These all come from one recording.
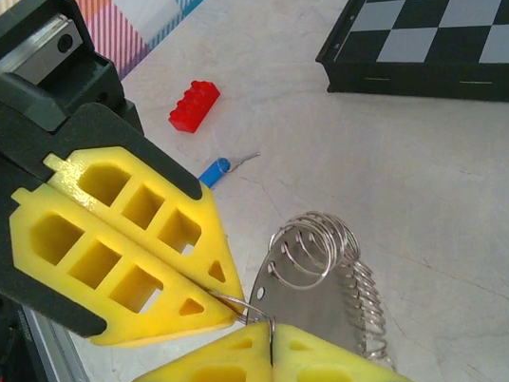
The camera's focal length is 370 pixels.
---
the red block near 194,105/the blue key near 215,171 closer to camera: The blue key.
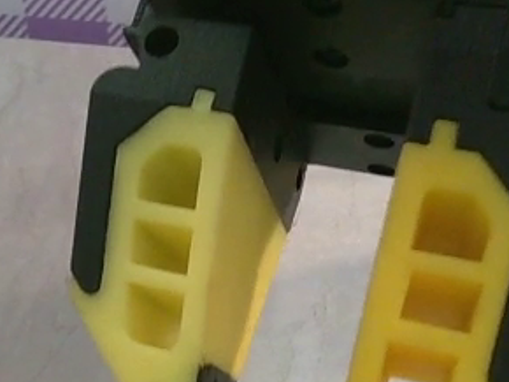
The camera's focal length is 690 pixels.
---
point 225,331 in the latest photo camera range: 12.3 cm.
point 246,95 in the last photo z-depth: 12.0 cm.
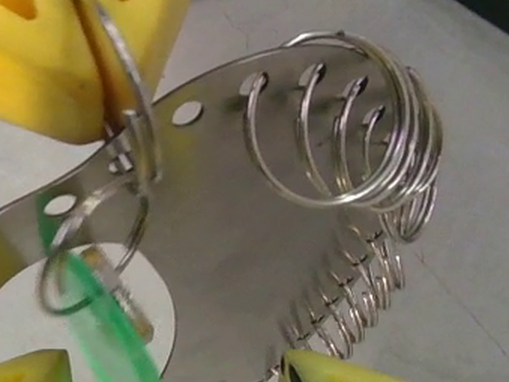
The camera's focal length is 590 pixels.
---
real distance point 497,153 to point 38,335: 24.9 cm.
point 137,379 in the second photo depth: 11.4 cm.
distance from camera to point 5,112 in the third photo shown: 6.7 cm.
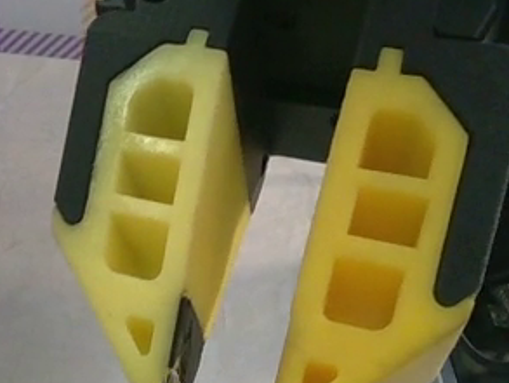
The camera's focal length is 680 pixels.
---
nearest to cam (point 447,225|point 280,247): Point 447,225.
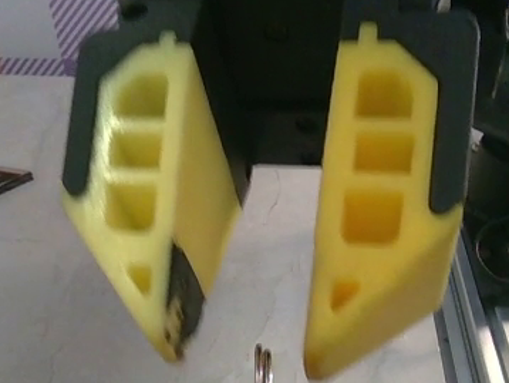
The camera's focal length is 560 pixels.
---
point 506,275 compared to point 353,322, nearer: Point 353,322.
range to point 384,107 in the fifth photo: 11.1 cm.
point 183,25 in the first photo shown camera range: 61.0 cm.
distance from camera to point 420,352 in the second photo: 10.3 cm.
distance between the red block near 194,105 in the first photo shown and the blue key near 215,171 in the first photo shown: 10.4 cm.
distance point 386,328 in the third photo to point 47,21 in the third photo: 24.5 cm.
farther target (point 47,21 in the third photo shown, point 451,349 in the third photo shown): Point 451,349 in the third photo shown.
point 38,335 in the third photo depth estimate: 26.2 cm.
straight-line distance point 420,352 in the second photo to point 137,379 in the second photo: 4.7 cm.
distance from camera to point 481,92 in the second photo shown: 10.3 cm.
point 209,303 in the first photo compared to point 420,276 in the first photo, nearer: Point 209,303 in the first photo.
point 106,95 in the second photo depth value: 11.9 cm.
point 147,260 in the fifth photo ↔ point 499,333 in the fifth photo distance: 32.2 cm.
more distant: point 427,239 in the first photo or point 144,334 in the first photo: Point 427,239 in the first photo.
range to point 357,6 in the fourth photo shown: 12.9 cm.
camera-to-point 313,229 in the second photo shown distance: 45.2 cm.
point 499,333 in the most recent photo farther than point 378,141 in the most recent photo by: 25.5 cm.
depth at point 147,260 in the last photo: 10.5 cm.
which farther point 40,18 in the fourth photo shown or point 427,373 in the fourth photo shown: Point 40,18 in the fourth photo shown.
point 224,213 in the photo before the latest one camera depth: 13.1 cm.
